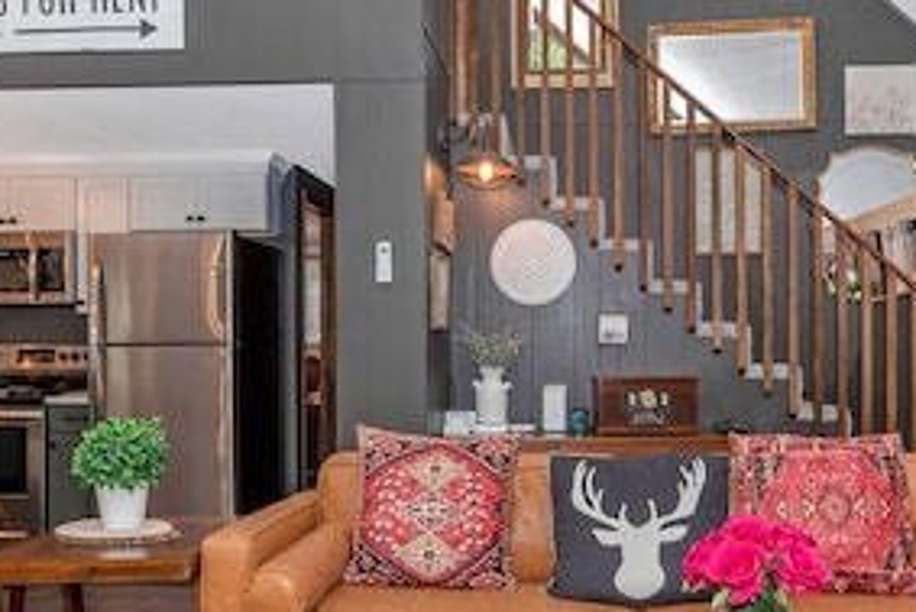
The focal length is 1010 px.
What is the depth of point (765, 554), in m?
1.724
